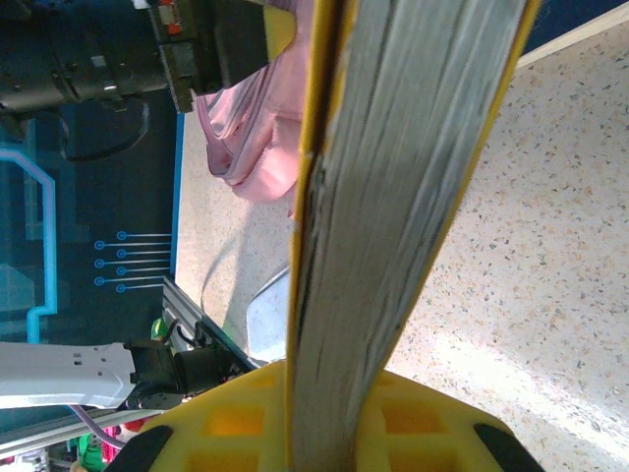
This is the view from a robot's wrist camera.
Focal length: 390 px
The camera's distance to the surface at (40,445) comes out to 28.1 inches.
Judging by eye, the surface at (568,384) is 8.4 inches from the camera.
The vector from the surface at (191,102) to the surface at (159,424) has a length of 8.6 inches.
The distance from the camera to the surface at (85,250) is 28.5 inches.
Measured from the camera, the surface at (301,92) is 11.8 inches away.
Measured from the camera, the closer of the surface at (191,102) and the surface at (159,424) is the surface at (159,424).
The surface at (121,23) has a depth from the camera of 8.9 inches.
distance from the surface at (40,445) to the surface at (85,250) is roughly 14.8 inches
